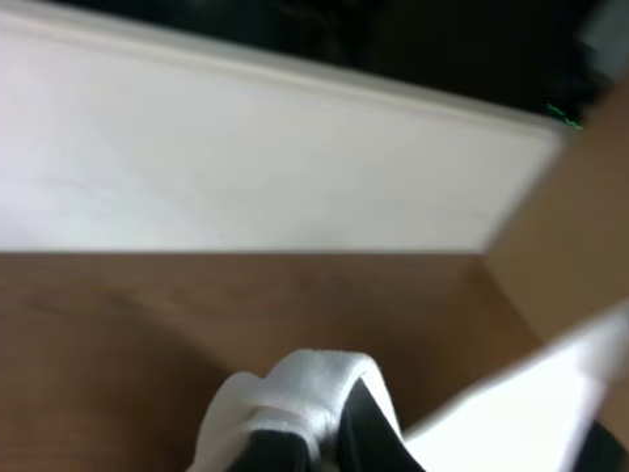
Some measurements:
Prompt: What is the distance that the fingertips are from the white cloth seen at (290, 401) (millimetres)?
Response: It's 21 millimetres.

